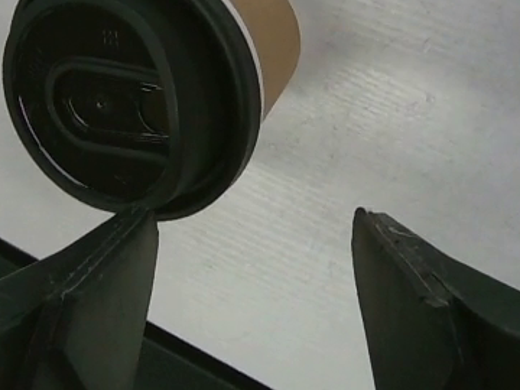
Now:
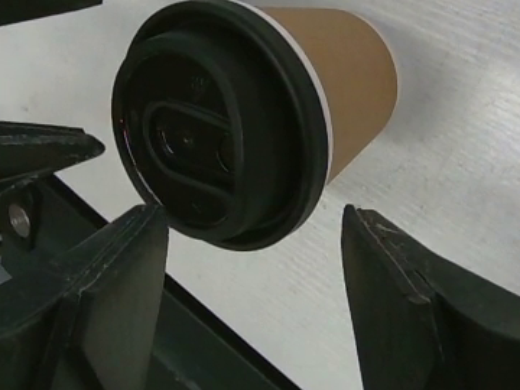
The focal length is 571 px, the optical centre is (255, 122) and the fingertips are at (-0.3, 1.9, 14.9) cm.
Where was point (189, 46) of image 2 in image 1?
out of view
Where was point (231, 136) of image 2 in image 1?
[160, 90]
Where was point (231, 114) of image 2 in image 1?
[159, 65]
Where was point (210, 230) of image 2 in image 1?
[138, 200]
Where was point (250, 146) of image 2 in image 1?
[183, 99]
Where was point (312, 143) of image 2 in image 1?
[246, 91]
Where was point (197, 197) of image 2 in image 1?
[120, 166]
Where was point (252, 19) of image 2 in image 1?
out of view
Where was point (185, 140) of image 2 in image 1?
[99, 105]
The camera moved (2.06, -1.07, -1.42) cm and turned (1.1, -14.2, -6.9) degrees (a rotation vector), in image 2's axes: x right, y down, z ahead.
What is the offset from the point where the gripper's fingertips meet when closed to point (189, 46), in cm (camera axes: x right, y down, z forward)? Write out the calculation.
Match in image 1: out of view, so can't triangulate
Depth ≈ 17.3 cm
Right of the camera = (x - centre x) · depth / focal length = (189 - 255) · 17.3 / 571 = -2.0 cm
Down from the camera = (y - centre y) · depth / focal length = (46 - 122) · 17.3 / 571 = -2.3 cm
Offset = (right, down, depth) - fingertips = (-2.0, -2.3, 17.3) - (-0.3, 1.9, 14.9) = (-1.7, -4.2, 2.4) cm
If I closed now, would that point be between the fingertips? no
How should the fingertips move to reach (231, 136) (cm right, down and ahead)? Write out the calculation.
Match in image 1: (160, 90)
Lens distortion: small
Without the rotation = (160, 90) rotated by (-1.1, 14.2, 6.9) degrees = (306, 99)
Shift in x = 306 - 231 = 75 px
Pixels from centre = 306 - 255 = 51 px
Depth = (focal length · move right - pixels from centre · move ahead) / shift = (571 · 2.06 - 51 · (-1.42)) / 75 = (1176.26 - (-72.42)) / 75 = 1248.68 / 75 = 16.6 cm
Right of the camera = (x - centre x) · depth / focal length = (231 - 255) · 16.6 / 571 = -0.7 cm
Down from the camera = (y - centre y) · depth / focal length = (136 - 122) · 16.6 / 571 = 0.4 cm
Offset = (right, down, depth) - fingertips = (-0.7, 0.4, 16.6) - (-0.3, 1.9, 14.9) = (-0.4, -1.5, 1.7) cm
If I closed now, would that point be between the fingertips? no
